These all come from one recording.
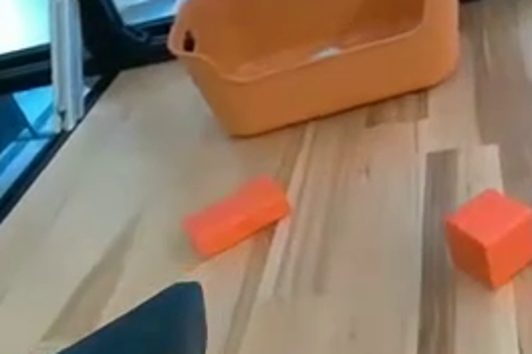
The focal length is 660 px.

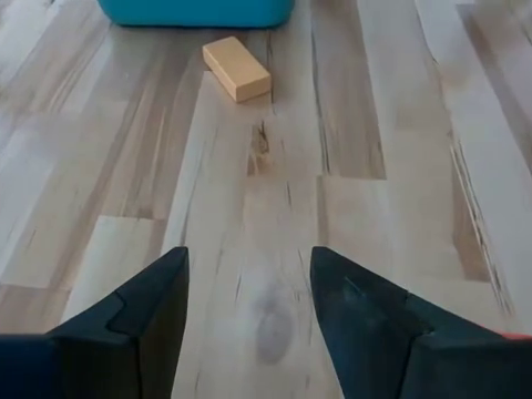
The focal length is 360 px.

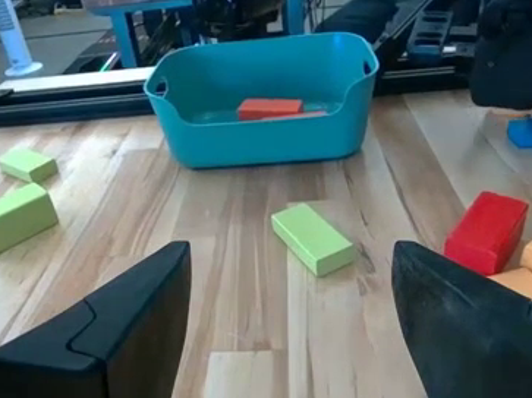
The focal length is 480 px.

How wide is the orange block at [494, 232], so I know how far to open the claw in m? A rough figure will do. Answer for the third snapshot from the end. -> 0.04
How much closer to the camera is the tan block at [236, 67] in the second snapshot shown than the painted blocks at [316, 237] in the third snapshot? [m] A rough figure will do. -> 0.05
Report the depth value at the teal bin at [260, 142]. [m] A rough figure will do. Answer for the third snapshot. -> 0.41
